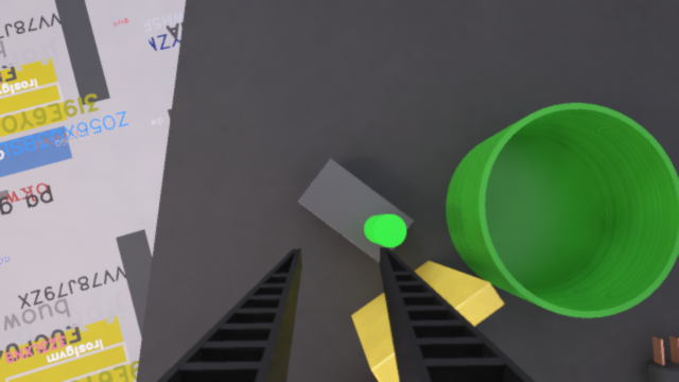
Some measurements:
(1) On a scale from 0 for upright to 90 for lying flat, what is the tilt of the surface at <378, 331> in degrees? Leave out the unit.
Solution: 0
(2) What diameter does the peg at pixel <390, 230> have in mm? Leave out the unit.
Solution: 17
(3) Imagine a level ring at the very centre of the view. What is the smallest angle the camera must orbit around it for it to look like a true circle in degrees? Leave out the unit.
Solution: 6
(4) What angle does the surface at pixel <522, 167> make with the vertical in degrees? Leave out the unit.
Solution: 90
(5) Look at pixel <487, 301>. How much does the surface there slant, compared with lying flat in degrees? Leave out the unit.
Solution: 0
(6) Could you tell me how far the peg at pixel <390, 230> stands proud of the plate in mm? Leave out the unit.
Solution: 40
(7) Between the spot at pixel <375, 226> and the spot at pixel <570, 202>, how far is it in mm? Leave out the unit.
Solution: 168
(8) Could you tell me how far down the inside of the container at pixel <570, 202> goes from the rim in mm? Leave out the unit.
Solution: 58
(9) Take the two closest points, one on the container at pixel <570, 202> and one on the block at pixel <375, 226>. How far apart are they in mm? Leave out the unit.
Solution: 30
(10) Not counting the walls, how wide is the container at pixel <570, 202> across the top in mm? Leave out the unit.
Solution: 115
